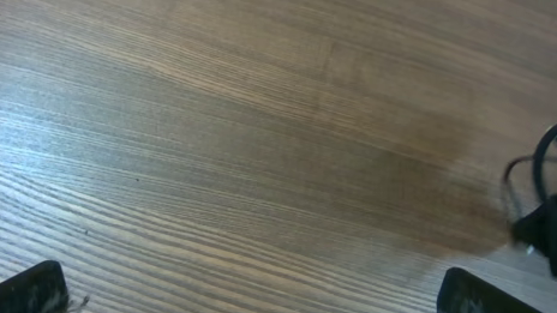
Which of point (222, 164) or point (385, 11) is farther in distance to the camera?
point (385, 11)

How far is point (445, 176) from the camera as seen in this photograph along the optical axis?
1.310ft

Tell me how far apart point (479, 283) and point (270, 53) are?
333 mm

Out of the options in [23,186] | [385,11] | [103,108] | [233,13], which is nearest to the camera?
[23,186]

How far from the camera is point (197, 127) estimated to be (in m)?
0.349

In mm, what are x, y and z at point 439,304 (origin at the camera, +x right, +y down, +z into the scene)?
(40, 37, 100)

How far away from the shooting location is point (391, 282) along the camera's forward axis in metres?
0.356

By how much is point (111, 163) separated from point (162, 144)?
46 mm

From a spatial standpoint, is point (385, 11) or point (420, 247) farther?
point (385, 11)

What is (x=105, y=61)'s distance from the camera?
34.3 cm

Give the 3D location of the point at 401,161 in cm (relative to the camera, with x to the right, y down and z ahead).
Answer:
(12.1, 0.5, 39.2)

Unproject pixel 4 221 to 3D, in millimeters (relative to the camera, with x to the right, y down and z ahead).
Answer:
(-213, 50, 290)

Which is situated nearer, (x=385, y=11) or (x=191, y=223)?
(x=191, y=223)

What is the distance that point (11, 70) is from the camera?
0.320 metres

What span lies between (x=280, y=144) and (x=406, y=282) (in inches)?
6.64

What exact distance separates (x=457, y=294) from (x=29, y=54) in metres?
0.372

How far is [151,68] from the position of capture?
1.157 feet

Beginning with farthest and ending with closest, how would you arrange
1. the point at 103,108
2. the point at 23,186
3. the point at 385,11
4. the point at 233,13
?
the point at 385,11
the point at 233,13
the point at 103,108
the point at 23,186

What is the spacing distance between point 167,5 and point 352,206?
0.866 feet

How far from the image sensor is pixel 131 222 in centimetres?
31.4

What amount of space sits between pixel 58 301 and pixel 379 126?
349mm

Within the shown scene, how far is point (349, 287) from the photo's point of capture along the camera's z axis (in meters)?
0.345

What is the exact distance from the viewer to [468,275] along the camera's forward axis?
90 mm
